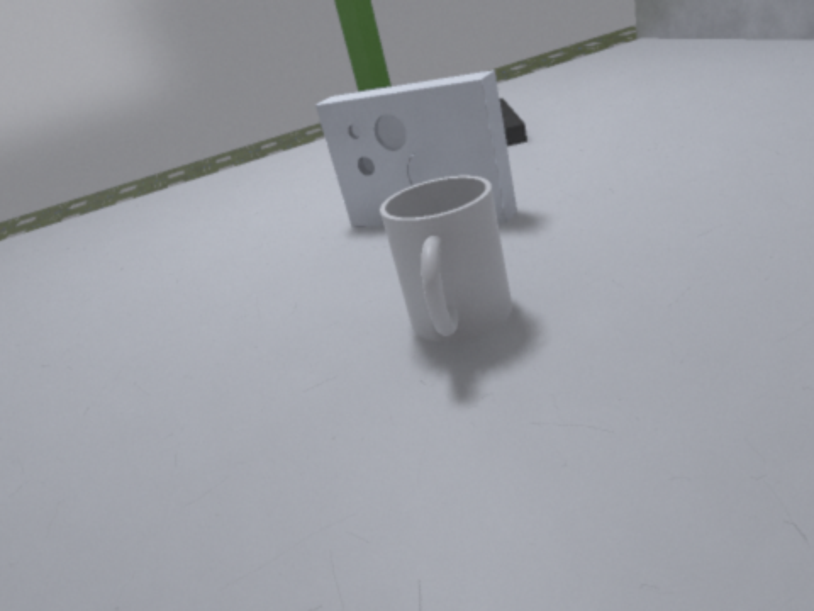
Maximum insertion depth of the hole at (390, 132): 0.6 centimeters
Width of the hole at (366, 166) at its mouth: 1.8 centimeters
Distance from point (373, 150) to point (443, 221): 22.7 centimeters
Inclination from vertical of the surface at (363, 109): 0 deg
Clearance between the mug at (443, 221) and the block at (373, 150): 11.0 centimeters
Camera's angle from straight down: 63 deg
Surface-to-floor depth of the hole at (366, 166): 1.0 centimeters
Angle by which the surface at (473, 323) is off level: 90 deg
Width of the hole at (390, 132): 3.1 centimeters
